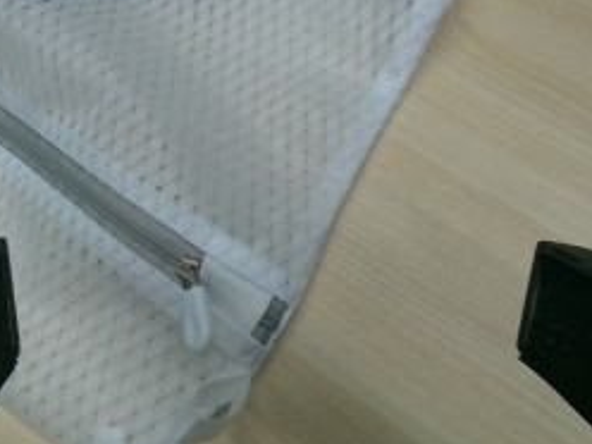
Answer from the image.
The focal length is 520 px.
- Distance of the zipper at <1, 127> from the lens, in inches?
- The range from the camera to the zipper at <1, 127> is 7.5 inches.
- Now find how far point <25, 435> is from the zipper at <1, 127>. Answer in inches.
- The distance from the zipper at <1, 127> to point <25, 435> is 4.5 inches.
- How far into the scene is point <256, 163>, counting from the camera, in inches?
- In camera coordinates, point <256, 163> has a depth of 7.5 inches.
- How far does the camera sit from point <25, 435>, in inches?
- In this image, the depth of point <25, 435> is roughly 6.1 inches.
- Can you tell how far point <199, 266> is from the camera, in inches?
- From the viewpoint of this photo, point <199, 266> is 6.9 inches away.
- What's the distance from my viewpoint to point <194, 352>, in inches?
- Along the camera's viewing axis, point <194, 352> is 6.5 inches out.
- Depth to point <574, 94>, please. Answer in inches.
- Point <574, 94> has a depth from the camera of 8.0 inches.
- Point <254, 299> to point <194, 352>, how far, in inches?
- The straight-line distance between point <254, 299> and point <194, 352> is 1.0 inches.
